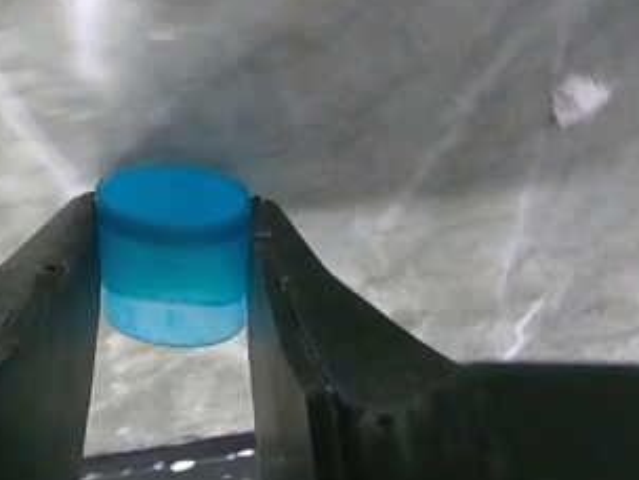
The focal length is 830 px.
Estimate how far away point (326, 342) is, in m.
0.083
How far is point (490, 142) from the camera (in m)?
0.142
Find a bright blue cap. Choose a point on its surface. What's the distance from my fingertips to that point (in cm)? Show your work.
Where the fingertips would meet: pixel (173, 224), depth ≈ 14.9 cm
Bright blue cap: pixel (175, 224), depth ≈ 13.6 cm
Forward = object depth − fingertip depth = 13.6 − 14.9 = -1.3 cm
Right of the fingertips ≈ 0.1 cm
Down from the fingertips ≈ -0.2 cm
Straight-line distance = √(forward² + right² + down²) = √((-1.3)² + 0.1² + (-0.2)²) = 1.3 cm
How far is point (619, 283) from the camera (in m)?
0.158
